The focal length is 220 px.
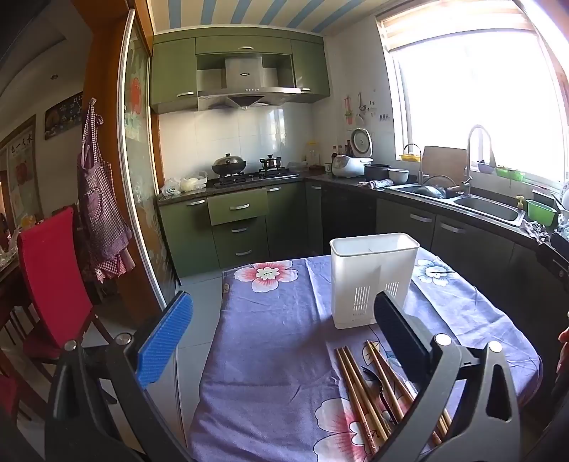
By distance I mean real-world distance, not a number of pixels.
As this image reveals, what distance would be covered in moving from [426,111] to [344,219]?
111.4 cm

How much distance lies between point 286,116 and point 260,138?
1.352ft

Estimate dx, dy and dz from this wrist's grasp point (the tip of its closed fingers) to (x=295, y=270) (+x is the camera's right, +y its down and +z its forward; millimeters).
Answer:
(35, 66, 454)

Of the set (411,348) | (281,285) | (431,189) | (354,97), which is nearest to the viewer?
(411,348)

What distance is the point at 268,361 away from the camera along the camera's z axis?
0.311 m

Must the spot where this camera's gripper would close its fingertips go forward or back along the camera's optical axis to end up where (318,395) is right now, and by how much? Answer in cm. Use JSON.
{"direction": "forward", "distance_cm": 11.2}

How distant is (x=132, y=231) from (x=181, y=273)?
86.7 centimetres

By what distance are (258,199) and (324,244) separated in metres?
0.679

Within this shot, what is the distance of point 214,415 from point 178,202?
5.324 feet

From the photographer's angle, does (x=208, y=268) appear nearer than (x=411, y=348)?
No

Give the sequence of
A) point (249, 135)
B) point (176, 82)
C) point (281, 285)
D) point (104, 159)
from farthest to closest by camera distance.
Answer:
point (249, 135) → point (176, 82) → point (104, 159) → point (281, 285)

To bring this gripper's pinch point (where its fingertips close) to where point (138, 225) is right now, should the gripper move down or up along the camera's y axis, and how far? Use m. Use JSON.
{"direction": "up", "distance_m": 0.073}

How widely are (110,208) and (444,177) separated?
1.960 meters

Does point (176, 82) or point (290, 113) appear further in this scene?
point (290, 113)

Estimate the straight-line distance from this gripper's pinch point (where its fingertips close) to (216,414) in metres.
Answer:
0.249

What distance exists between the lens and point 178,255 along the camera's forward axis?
172.5 cm

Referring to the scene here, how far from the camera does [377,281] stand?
320mm

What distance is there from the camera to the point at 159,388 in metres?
0.813

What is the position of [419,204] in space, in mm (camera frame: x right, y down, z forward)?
(638, -130, 874)

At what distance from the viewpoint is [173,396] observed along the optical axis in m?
0.789

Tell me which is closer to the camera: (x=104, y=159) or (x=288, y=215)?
(x=104, y=159)

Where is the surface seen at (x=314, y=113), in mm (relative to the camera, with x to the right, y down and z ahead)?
(383, -1422, 2311)

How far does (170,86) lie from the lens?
4.576 ft

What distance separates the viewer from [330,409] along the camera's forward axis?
21.6cm

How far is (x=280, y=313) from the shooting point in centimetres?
42.7

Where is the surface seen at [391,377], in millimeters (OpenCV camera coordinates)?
(163, 217, 246)

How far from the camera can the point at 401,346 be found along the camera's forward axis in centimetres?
7.3
